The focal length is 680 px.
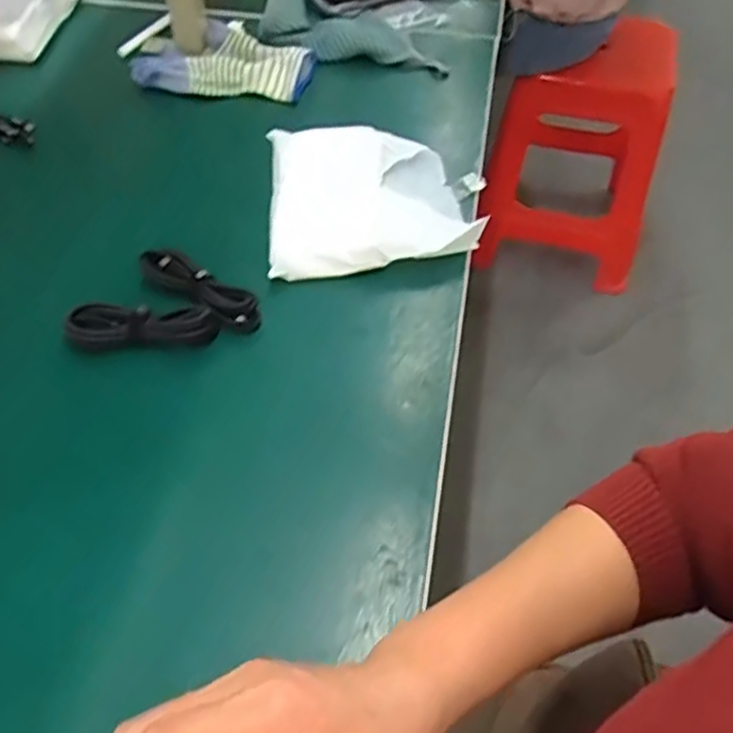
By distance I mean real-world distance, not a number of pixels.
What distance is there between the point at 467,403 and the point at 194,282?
93.7 cm

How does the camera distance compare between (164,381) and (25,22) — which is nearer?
(164,381)

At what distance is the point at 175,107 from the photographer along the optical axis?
68.4 centimetres

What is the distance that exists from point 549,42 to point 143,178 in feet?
3.024

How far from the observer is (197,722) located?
232mm

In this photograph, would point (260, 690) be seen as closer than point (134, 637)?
Yes

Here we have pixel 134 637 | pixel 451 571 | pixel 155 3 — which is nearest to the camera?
pixel 134 637

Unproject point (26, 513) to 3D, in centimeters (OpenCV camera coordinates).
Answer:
(-24.1, 10.4, 48.1)

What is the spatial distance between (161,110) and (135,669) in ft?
1.701

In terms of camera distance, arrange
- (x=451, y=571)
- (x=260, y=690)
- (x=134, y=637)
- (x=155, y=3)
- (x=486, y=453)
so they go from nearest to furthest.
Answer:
(x=260, y=690) → (x=134, y=637) → (x=155, y=3) → (x=451, y=571) → (x=486, y=453)

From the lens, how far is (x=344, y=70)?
74.8 cm

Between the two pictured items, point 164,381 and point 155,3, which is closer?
point 164,381

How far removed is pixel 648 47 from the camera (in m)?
1.299

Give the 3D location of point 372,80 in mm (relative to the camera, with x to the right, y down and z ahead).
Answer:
(7, -317, 751)

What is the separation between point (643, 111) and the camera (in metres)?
1.324

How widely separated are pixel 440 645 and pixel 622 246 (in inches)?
56.47

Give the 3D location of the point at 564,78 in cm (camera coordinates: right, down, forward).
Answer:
(37.8, -54.9, 129.4)

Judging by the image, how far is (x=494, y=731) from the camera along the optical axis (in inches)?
17.33

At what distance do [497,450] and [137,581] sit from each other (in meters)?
0.981

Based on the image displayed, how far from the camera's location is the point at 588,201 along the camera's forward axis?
6.000 feet

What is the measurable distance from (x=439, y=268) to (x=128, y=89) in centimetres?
41.8

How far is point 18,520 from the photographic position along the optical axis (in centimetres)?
47.8

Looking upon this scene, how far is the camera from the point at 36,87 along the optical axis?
0.729 meters
